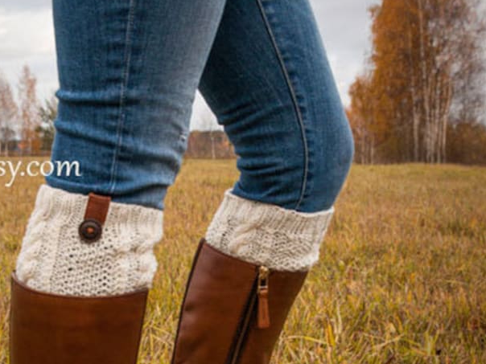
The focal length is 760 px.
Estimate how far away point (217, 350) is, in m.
1.100
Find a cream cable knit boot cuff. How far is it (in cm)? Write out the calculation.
Pixel: (85, 259)
Edges: (22, 245), (153, 249)
Apparent span = √((153 - 22)² + (249 - 245)²) = 131 px
Real span ≈ 14.3 cm
Depth = focal length · real span / apparent span = 760 · 14.3 / 131 = 83.0 cm
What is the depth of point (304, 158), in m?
1.015
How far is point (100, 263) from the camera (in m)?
0.837
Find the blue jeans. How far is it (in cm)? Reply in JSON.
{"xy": [183, 33], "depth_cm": 77.8}
